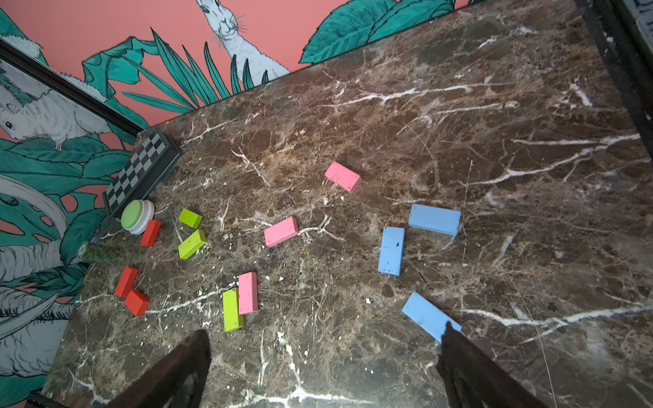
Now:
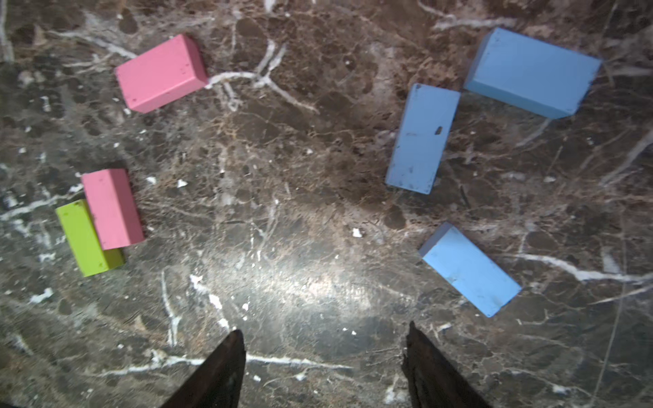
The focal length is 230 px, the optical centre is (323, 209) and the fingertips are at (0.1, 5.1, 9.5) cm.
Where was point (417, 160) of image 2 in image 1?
[390, 258]
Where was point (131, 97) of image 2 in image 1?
[267, 240]
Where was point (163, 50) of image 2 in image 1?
[283, 222]
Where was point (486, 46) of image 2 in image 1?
[411, 210]
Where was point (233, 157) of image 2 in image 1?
[306, 264]
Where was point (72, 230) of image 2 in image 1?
[227, 304]
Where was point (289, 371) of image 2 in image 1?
[331, 406]
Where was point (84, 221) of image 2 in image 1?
[234, 299]
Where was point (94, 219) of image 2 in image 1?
[239, 297]
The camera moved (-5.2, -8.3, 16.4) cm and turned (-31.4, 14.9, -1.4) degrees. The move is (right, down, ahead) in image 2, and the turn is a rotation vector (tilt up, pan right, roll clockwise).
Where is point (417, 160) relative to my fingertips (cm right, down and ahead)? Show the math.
Same point in image 1: (390, 258)
Lens distortion: small
With the camera's turn undone = (390, 258) rotated by (31.4, -14.9, 1.4) degrees = (329, 129)
Shift in x = 329 − 417 = -88 px
Pixels from centre = 329 − 323 = 6 px
Depth = (focal length × move right − pixels from centre × move ahead) ÷ shift = (230 × (-5.2) − 6 × 16.4) ÷ (-88) = (-1196 − 98.4) ÷ (-88) = -1294.4 ÷ (-88) = 14.7 cm
Right of the camera ≈ 6.1 cm
Down from the camera ≈ -2.9 cm
Offset = (right, down, depth) − fingertips = (6.1, -2.9, 14.7) − (0.1, 5.1, 9.5) = (6.0, -8.0, 5.2) cm
Would closing now pinch that exact spot? no
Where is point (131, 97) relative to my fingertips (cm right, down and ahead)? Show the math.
Same point in image 1: (267, 240)
Lens distortion: small
With the camera's turn undone = (267, 240) rotated by (31.4, -14.9, 1.4) degrees = (188, 100)
Shift in x = 188 − 131 = 57 px
Pixels from centre = 188 − 323 = -135 px
Depth = (focal length × move right − pixels from centre × move ahead) ÷ shift = (230 × (-5.2) − (-135) × 16.4) ÷ 57 = (-1196 − (-2214)) ÷ 57 = 1018 ÷ 57 = 17.9 cm
Right of the camera ≈ -15.0 cm
Down from the camera ≈ -8.2 cm
Offset = (right, down, depth) − fingertips = (-15.0, -8.2, 17.9) − (0.1, 5.1, 9.5) = (-15.1, -13.3, 8.4) cm
Would closing now pinch that exact spot? no
